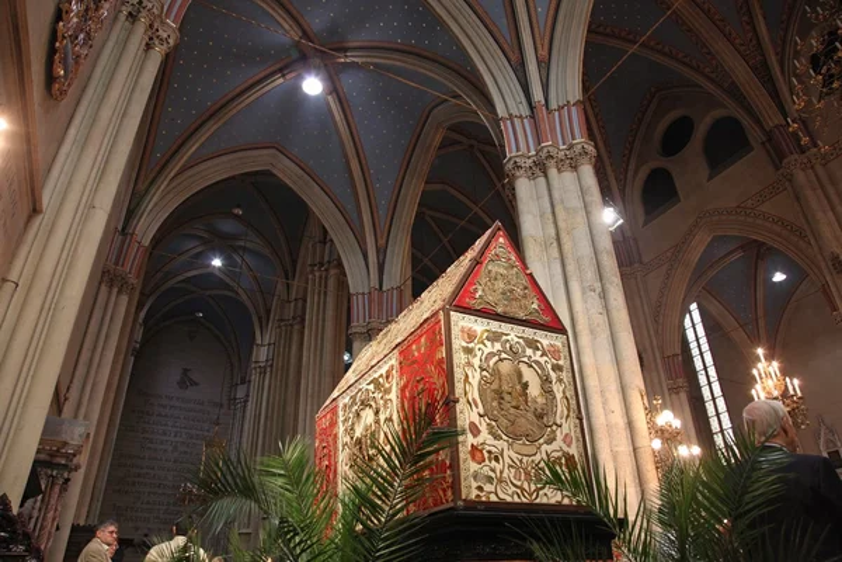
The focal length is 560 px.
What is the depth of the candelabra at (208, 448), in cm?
246.3
